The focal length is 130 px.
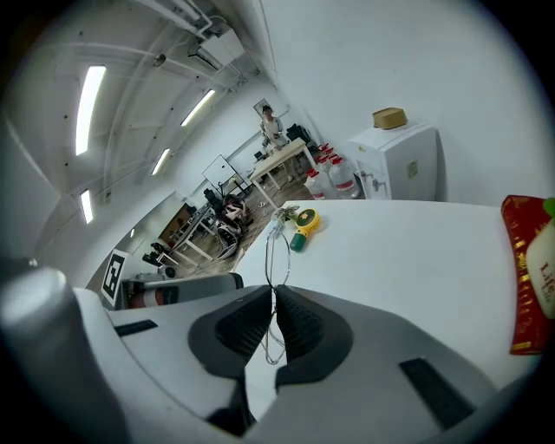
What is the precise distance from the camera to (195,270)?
2.940 meters

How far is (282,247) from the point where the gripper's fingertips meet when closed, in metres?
0.344

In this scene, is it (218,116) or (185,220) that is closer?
(218,116)

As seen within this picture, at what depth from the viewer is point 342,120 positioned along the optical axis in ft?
3.426

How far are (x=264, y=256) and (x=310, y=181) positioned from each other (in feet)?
4.185

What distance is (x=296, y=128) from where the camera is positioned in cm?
374.6

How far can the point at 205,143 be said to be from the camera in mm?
4280

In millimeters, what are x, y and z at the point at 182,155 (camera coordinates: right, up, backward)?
(-3736, 2648, -4429)

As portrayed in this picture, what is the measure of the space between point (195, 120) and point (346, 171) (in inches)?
204.54

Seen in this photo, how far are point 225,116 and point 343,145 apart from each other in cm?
447.8

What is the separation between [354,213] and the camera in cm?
35.3

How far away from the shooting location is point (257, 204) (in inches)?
133.83

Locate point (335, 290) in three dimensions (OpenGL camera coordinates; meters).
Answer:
(0.130, -0.151, -0.246)

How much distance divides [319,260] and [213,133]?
5556mm

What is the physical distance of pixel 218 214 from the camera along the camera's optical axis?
2.363 m

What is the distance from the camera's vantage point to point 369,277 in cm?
21.9

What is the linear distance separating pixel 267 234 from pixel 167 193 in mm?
6367

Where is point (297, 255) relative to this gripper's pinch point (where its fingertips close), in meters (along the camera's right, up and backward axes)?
(0.075, -0.052, -0.275)

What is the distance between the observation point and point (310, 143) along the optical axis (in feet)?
13.022

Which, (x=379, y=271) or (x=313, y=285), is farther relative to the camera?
(x=313, y=285)

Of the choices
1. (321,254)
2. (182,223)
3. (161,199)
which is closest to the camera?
(321,254)

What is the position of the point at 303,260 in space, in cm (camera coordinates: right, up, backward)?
(8.2, -11.3, -35.6)

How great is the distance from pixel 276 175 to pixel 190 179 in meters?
3.743

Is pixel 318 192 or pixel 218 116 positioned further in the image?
pixel 218 116

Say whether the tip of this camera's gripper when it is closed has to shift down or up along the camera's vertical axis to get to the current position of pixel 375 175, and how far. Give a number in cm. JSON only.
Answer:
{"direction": "up", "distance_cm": 24.9}

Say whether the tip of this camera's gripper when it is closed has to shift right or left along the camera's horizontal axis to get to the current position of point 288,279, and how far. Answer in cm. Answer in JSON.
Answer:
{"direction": "right", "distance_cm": 4.6}

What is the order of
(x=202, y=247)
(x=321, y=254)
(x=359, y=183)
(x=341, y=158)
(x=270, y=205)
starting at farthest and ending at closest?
(x=202, y=247)
(x=270, y=205)
(x=359, y=183)
(x=341, y=158)
(x=321, y=254)
